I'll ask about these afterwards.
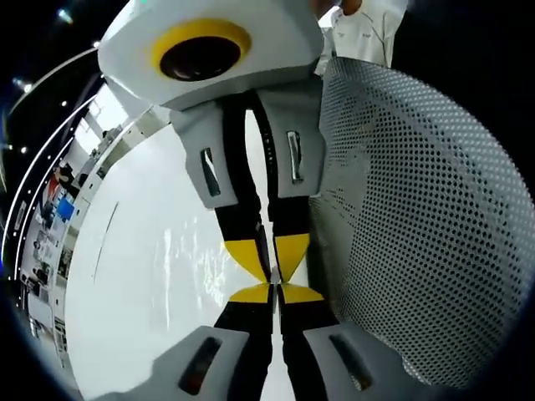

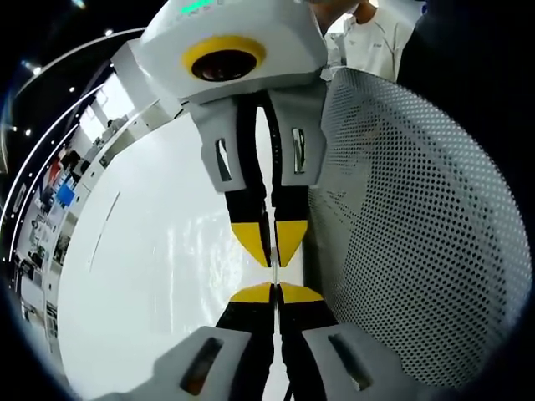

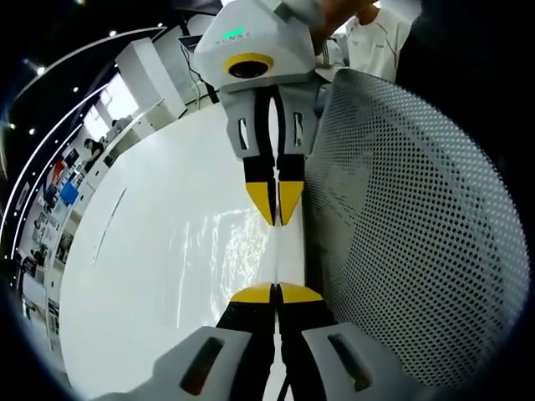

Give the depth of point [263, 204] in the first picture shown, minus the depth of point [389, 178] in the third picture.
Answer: 12.7 centimeters.
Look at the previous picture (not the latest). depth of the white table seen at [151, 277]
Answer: 22.0 centimeters.
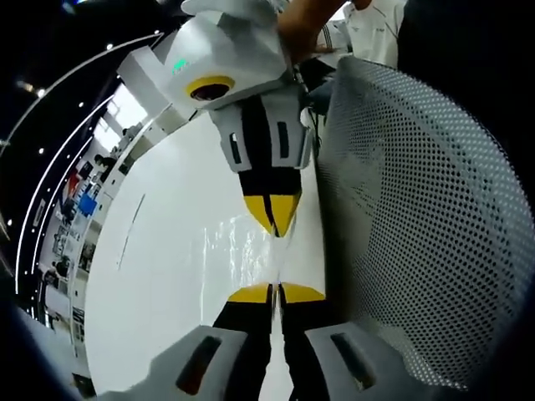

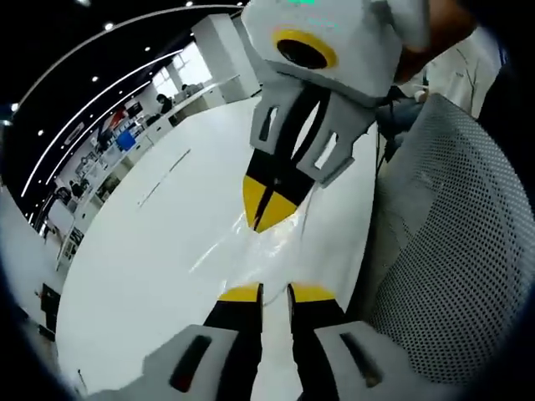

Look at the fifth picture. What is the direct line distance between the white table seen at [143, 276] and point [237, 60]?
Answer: 442.9 centimeters.
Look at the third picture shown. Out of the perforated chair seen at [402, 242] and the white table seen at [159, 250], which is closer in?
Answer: The perforated chair.
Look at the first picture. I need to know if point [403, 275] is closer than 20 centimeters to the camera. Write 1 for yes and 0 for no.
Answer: 1
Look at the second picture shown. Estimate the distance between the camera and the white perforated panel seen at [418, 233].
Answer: 8.2 centimeters.
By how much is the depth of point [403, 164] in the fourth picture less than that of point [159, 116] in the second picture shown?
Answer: 285.9 centimeters.
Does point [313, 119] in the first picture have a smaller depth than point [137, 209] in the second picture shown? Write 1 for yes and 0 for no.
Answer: 1
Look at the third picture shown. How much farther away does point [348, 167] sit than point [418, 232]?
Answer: 7.8 centimeters.
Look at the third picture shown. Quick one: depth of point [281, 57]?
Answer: 7.1 centimeters.
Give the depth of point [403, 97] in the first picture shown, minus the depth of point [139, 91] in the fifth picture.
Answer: -359.9 centimeters.
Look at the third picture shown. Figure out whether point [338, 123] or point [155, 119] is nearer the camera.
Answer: Point [338, 123].
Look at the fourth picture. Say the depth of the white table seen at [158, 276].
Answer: 27.9 centimeters.
